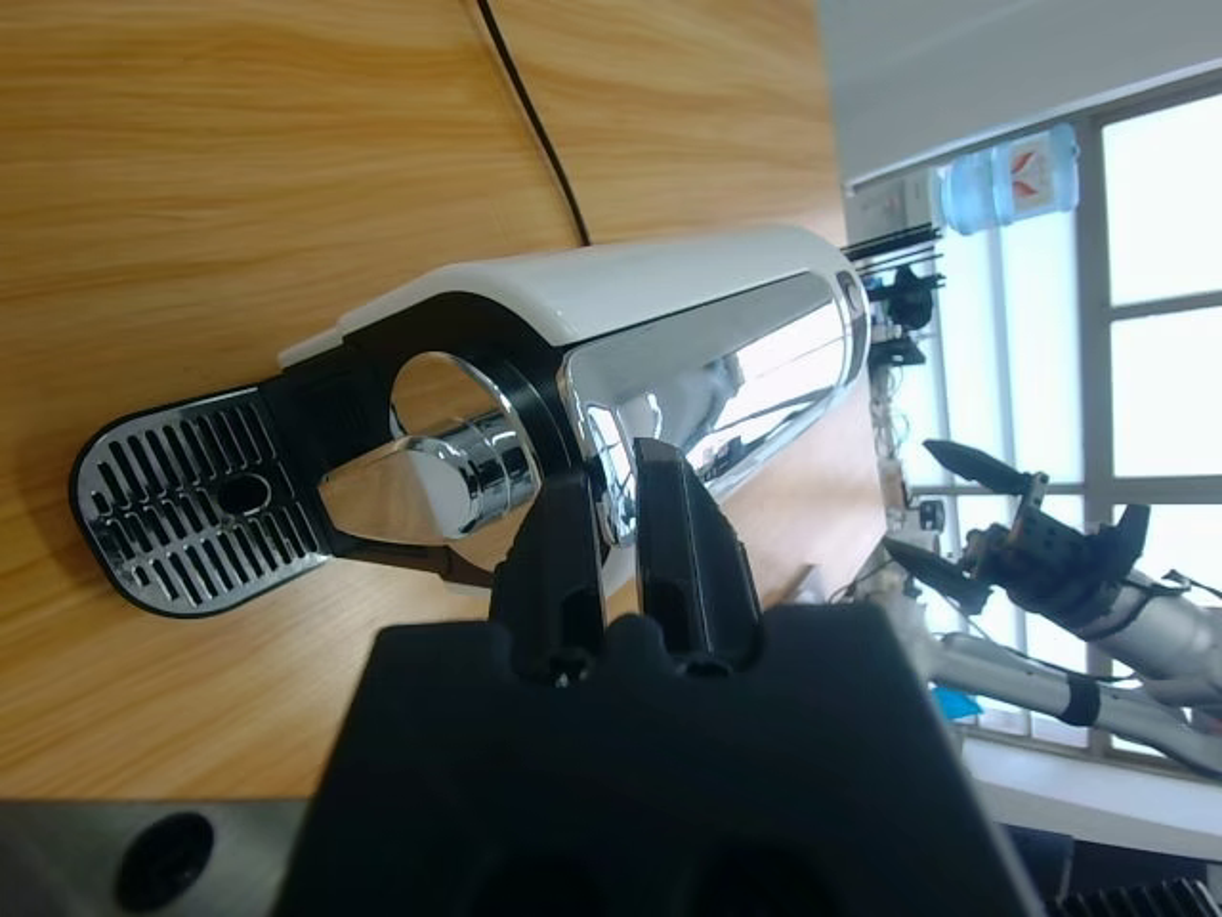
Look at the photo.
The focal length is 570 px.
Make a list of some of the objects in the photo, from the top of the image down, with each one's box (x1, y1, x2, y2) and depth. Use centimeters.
- blue water jug: [938, 124, 1079, 235], 163.5 cm
- white capsule coffee machine: [71, 227, 869, 617], 14.0 cm

